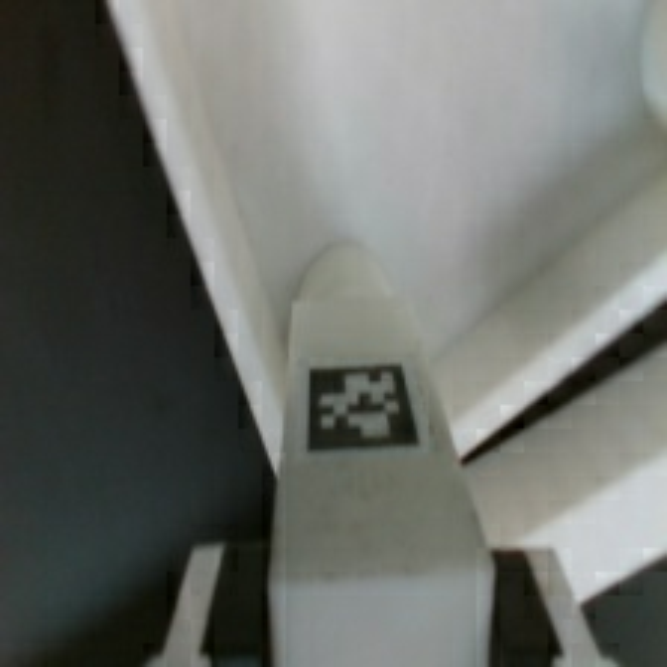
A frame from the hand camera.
What's the distance to the point at (567, 123) from the camera position? No need to be exact. Write numbers in words.
=> one hundred forty-one millimetres
Which one is closer to the lens, the point at (287, 40) or the point at (4, 534), in this image?
=> the point at (287, 40)
Along the viewing direction, how far away is the point at (570, 519)? No need to be exact. Write numbers in words.
=> one hundred thirty-seven millimetres
I'd like the distance from the camera to the point at (105, 144). No need to be exact. Write numbers in words.
=> one hundred thirty-nine millimetres
Give me the range from the camera to the point at (629, 611). No need to be exact. Write numbers in words.
=> one hundred eighty-two millimetres
Estimate the distance between the camera and the point at (626, 78). No need to be exact. Write numbers in words.
=> one hundred forty millimetres
